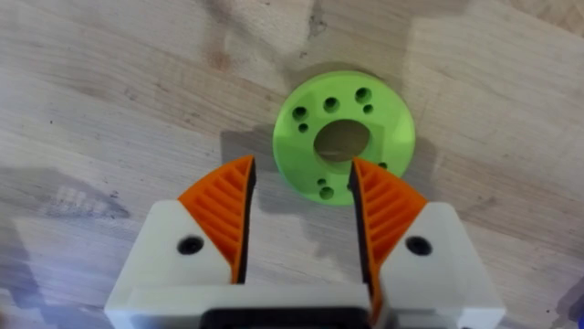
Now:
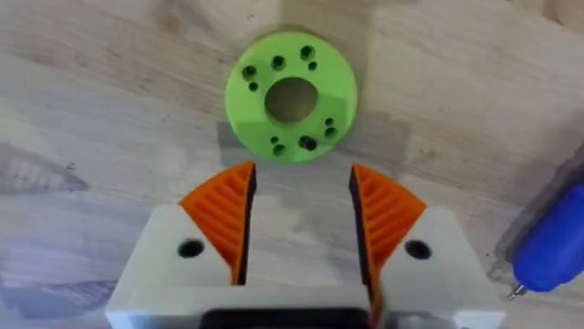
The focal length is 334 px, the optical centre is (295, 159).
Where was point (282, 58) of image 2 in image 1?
[335, 100]
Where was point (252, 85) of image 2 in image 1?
[302, 126]
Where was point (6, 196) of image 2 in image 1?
[52, 220]
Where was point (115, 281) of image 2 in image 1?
hidden
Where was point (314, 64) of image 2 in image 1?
[370, 107]
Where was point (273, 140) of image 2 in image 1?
[320, 182]
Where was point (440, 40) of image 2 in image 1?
[511, 82]
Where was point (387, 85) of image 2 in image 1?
[446, 127]
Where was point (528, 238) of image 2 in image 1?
out of view
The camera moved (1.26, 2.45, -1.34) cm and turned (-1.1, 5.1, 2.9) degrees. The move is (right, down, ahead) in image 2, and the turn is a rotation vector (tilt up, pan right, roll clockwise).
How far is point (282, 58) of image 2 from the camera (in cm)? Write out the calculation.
In image 1: (335, 100)
Lens distortion: small
Corrected for the turn = (335, 100) rotated by (1.1, -5.1, -2.9) degrees = (302, 93)
Disparity in y = 93 - 58 = 35 px
Pixels from centre = 93 - 159 = -66 px
Depth = (focal length × move down - pixels from centre × move ahead) / disparity = (334 × 2.45 - (-66) × (-1.34)) / 35 = (818.3 - 88.44) / 35 = 729.86 / 35 = 20.9 cm
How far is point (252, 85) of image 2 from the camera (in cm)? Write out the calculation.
In image 1: (302, 126)
Lens distortion: small
Corrected for the turn = (302, 126) rotated by (1.1, -5.1, -2.9) degrees = (270, 120)
Disparity in y = 120 - 85 = 35 px
Pixels from centre = 120 - 159 = -39 px
Depth = (focal length × move down - pixels from centre × move ahead) / disparity = (334 × 2.45 - (-39) × (-1.34)) / 35 = (818.3 - 52.26) / 35 = 766.04 / 35 = 21.9 cm
